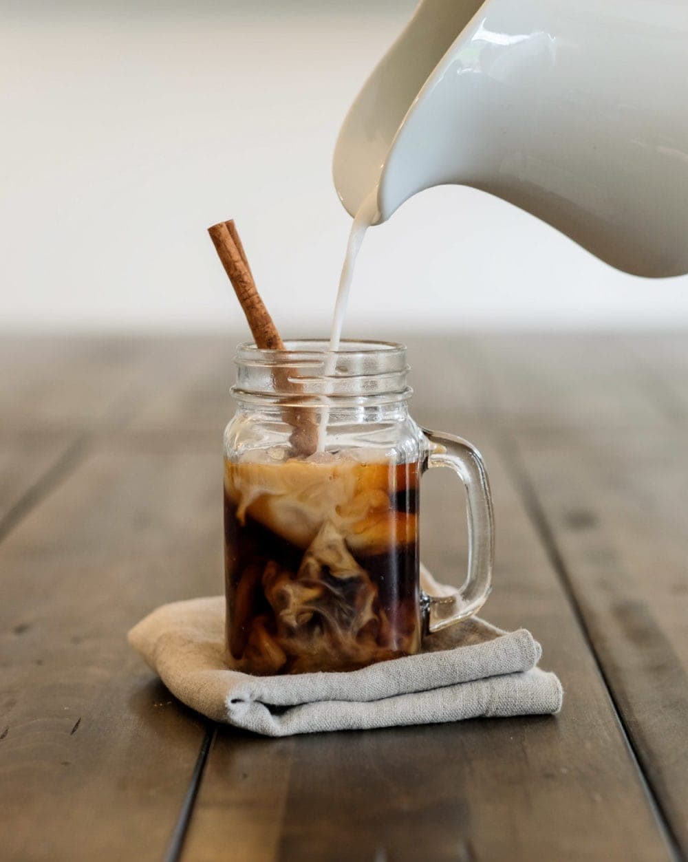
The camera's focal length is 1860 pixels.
[request] Please tell me the depth of the dark cold brew coffee @ (320, 562) as seen from the camera. Measure in mm. Leave out the unit.
[reply] 723
[request] Find the real distance, not the image one, between the milk stream @ (343, 297) and the dark cold brew coffee @ (320, 562). Measure in mm. Leave out the unit.
[reply] 109
[request] How far into the scene is the cinnamon stick @ (263, 327), counting from the camera? Measure in mm. Leave out the unit.
[reply] 756
[request] Given the spot at (611, 607) and the spot at (463, 733), return the one closer to the camera.
[reply] spot at (463, 733)
[request] what's the real distance the spot at (611, 607) to the glass mason jar mug @ (336, 512)
Measure in mm. Leave out the unit.
[reply] 181
[request] What's the camera depth reading for the milk stream @ (343, 297)? Measure in mm. Leave out the unit.
[reply] 751
[request] So how far away from us is the glass mason jar mug @ (336, 512) in this picture? Measure in mm. Leave out the unit.
[reply] 722
[request] Checking: how far is the spot at (645, 173) from my camera right now? Measure in mm. Leave out the unit.
[reply] 743
